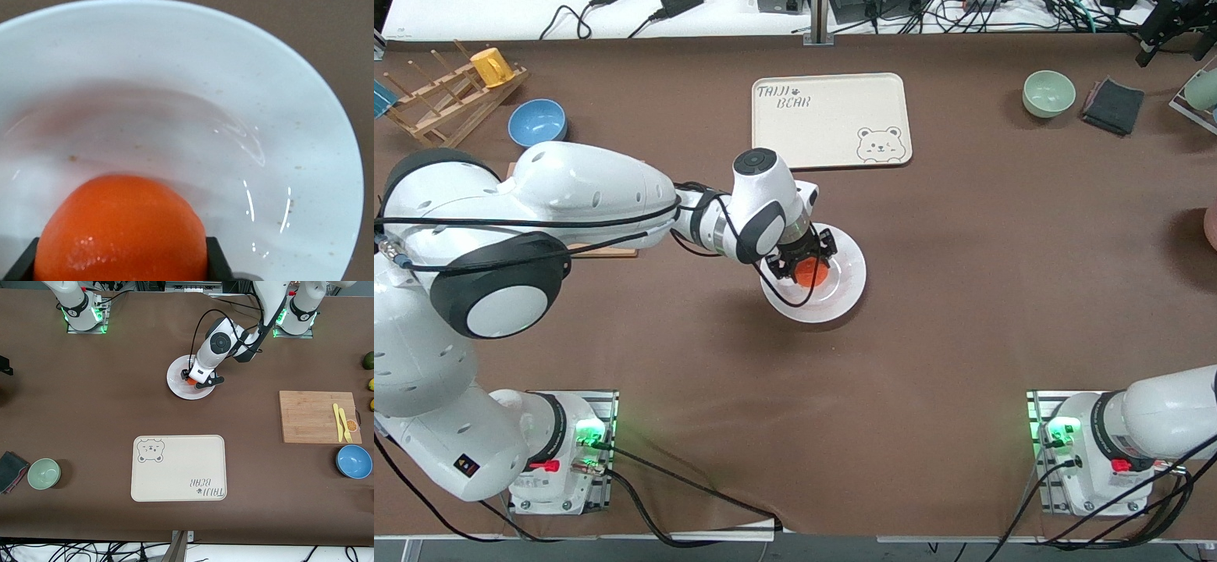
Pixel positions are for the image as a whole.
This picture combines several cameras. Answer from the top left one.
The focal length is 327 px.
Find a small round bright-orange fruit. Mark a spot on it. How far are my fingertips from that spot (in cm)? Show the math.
Where the fingertips would meet: at (124, 249), depth ≈ 16.4 cm
Small round bright-orange fruit: at (123, 253), depth ≈ 11.4 cm
Ahead = object depth − fingertip depth = 11.4 − 16.4 = -5.0 cm
Right of the fingertips ≈ 0.2 cm
Down from the fingertips ≈ -1.7 cm
Total distance = √(ahead² + right² + down²) = √((-5.0)² + 0.2² + (-1.7)²) = 5.3 cm
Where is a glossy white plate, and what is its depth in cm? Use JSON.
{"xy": [152, 71], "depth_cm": 13.5}
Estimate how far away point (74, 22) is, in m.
0.116
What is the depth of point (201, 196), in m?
0.169
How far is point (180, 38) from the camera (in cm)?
12.4
